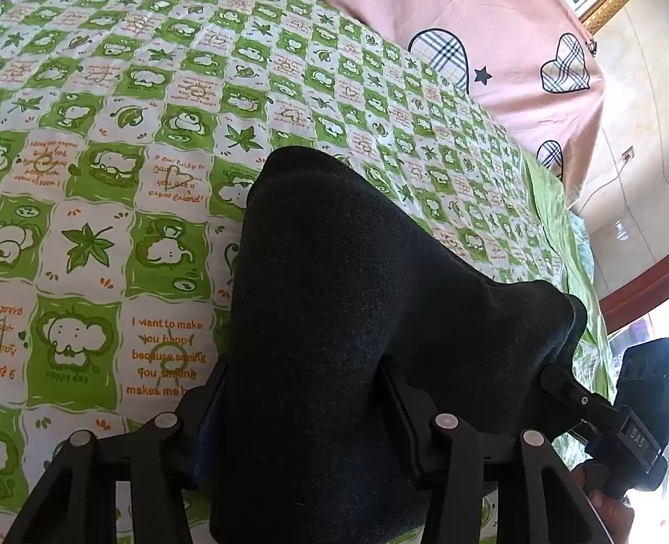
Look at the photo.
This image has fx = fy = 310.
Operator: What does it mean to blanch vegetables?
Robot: Boil briefly, then cool in ice water.
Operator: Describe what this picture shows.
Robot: A dark, fuzzy folded piece of fabric lies on a green and white patterned bedsheet, with black grippers in the foreground and pink fabric with hearts in the background.
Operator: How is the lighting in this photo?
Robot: Bright, with glare on the right side.
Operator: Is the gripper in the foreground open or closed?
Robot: It looks open.
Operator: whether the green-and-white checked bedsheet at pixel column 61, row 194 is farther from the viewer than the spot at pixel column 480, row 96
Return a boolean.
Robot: False
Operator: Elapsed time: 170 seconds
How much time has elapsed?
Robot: 170 seconds have elapsed.
